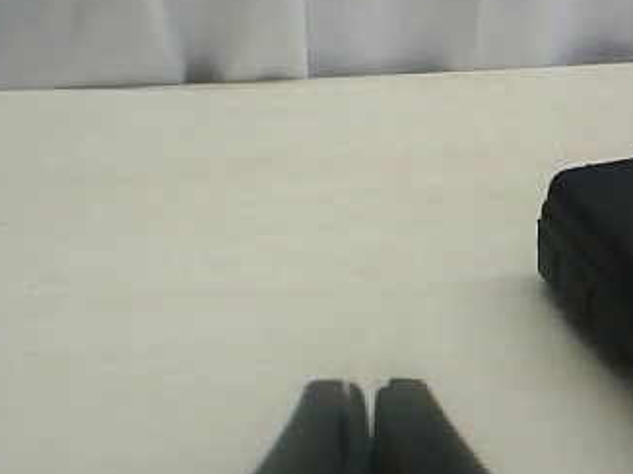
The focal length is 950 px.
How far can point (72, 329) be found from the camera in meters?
0.445

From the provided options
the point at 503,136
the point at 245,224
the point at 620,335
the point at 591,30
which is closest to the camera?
the point at 620,335

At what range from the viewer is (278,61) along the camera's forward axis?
67.6 cm

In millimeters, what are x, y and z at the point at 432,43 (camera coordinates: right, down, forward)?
(84, -140, 689)

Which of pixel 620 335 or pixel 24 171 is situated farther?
pixel 24 171

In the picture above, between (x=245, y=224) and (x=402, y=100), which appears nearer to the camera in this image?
(x=245, y=224)

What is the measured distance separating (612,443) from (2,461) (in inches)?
9.30

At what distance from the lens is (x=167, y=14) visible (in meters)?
0.648

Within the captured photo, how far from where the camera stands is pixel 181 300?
1.516 feet

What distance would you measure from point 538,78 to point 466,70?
53 mm

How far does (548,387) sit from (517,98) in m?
0.303

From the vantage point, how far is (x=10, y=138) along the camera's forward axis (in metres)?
0.609

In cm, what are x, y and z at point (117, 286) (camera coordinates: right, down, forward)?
(-9.6, 2.4, 47.3)

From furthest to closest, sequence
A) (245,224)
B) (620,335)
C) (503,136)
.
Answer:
1. (503,136)
2. (245,224)
3. (620,335)

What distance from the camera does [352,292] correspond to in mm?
464

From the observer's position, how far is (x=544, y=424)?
0.382 meters

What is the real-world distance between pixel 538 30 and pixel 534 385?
367mm

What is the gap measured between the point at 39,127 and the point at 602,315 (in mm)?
387

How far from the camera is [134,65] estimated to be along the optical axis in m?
0.665

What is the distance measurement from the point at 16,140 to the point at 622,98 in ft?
1.316

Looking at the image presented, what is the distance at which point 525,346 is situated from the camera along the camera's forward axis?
42.4 cm

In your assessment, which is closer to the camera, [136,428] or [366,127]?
[136,428]

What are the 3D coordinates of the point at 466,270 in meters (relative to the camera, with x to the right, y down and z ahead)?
(0.076, 0.017, 0.477)
